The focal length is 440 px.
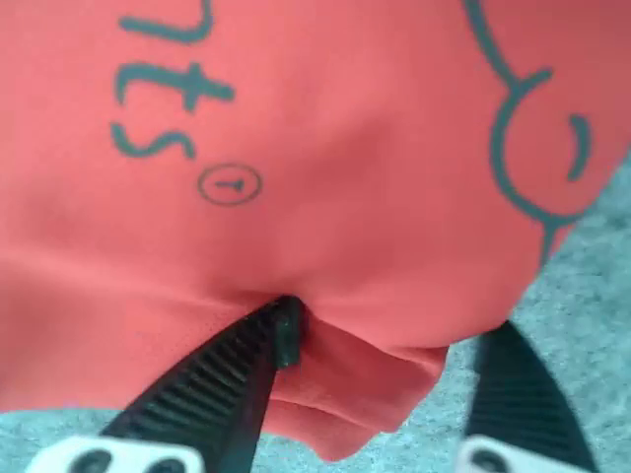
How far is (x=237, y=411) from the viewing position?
0.089 m

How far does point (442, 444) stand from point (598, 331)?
7.6 centimetres

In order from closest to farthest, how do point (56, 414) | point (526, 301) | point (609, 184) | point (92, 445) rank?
1. point (92, 445)
2. point (609, 184)
3. point (526, 301)
4. point (56, 414)

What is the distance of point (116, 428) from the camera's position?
82mm

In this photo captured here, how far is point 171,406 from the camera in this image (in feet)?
0.288

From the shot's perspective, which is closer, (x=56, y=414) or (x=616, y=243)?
(x=616, y=243)

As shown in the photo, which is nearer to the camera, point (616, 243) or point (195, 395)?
point (195, 395)

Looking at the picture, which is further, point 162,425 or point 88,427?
point 88,427

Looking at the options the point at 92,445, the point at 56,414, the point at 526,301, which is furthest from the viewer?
the point at 56,414

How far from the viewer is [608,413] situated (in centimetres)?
16.9

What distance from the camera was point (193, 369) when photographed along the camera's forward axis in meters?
0.097

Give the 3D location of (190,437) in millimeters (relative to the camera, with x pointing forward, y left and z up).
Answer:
(82, 25, -37)

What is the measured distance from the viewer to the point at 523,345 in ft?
0.346

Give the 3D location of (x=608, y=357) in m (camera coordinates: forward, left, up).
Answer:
(0.147, -0.094, -0.040)

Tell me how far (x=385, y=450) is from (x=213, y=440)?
11.6cm

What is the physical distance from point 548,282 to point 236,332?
0.085 metres

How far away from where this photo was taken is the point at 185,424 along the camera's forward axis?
8.5 centimetres

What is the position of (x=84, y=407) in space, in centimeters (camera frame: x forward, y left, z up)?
(13.9, 7.5, -5.3)

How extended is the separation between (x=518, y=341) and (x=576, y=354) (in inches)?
2.09

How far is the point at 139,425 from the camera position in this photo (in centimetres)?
8.3

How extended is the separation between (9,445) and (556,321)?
0.193 metres

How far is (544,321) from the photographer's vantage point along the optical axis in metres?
0.134

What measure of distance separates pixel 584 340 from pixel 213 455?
0.389 feet
